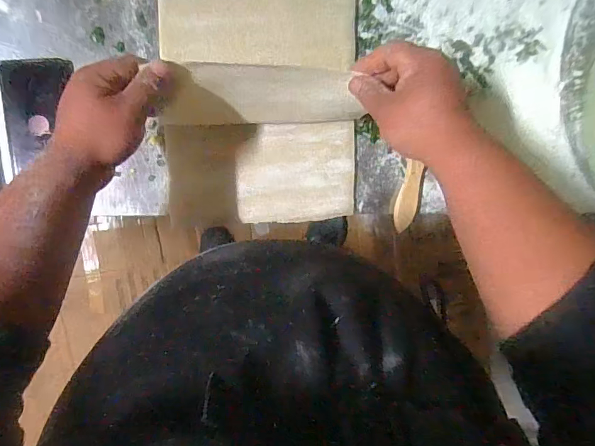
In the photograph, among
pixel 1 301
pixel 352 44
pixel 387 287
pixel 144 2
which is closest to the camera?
pixel 1 301

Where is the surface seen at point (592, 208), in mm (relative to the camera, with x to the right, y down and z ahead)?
(372, -17, 579)

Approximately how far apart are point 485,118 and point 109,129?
450 millimetres

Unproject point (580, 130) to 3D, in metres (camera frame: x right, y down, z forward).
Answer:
(0.363, -0.118, 0.592)

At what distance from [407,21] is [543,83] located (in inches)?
7.25

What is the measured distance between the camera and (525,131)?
560 mm

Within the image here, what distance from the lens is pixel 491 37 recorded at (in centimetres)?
54.9

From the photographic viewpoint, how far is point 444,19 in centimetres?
54.7

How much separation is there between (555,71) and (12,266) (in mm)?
623

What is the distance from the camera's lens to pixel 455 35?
0.549m

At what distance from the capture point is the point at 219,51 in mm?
504

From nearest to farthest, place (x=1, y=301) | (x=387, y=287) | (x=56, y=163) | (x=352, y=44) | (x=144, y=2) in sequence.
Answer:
(x=1, y=301), (x=56, y=163), (x=387, y=287), (x=144, y=2), (x=352, y=44)

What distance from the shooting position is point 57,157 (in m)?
0.316

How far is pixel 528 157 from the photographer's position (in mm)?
565

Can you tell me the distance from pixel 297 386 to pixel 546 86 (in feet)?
1.564

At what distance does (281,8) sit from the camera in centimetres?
51.2

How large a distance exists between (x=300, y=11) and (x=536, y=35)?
0.935 ft

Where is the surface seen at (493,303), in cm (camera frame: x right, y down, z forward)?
(15.1, 6.4, 34.4)

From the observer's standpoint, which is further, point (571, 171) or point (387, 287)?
point (571, 171)

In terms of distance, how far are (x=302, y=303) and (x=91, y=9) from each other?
41.5 cm

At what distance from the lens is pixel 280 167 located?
52.1cm

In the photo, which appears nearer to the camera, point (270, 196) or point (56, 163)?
point (56, 163)
